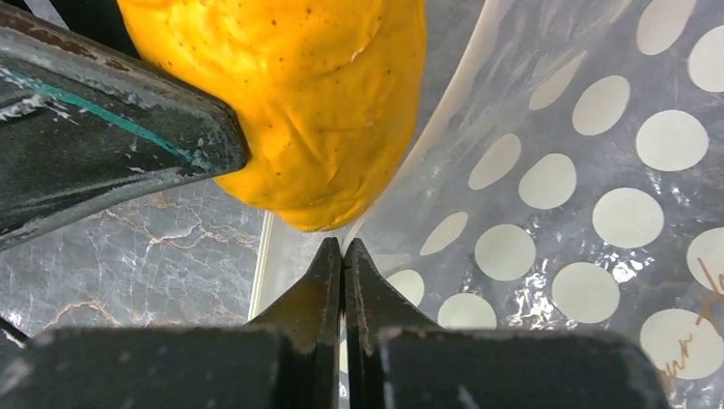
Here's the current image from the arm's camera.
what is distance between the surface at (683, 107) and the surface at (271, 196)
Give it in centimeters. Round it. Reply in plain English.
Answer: I get 22 cm.
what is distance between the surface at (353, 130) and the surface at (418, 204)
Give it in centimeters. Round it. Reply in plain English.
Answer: I get 16 cm.
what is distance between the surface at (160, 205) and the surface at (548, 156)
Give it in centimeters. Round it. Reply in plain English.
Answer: I get 24 cm.
